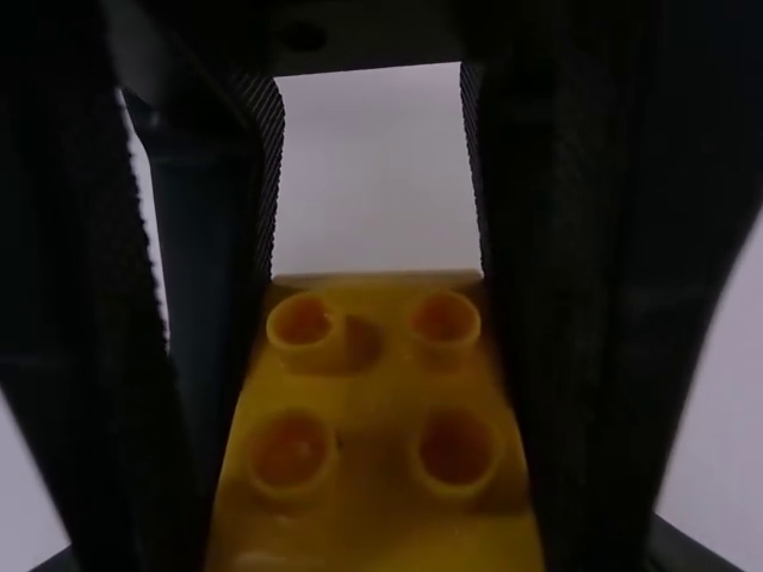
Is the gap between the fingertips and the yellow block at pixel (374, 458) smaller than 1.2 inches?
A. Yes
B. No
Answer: B.
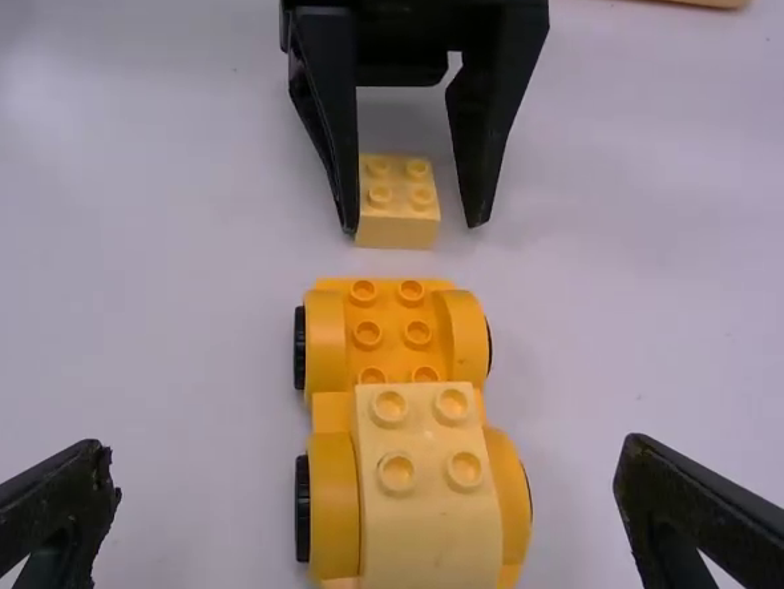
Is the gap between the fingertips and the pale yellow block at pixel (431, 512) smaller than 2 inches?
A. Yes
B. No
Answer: A.
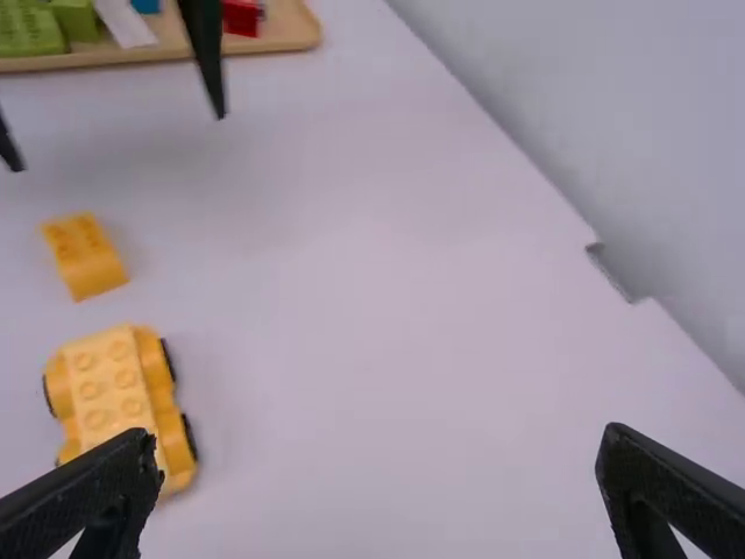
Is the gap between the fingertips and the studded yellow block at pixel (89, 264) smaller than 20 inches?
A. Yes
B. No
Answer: A.
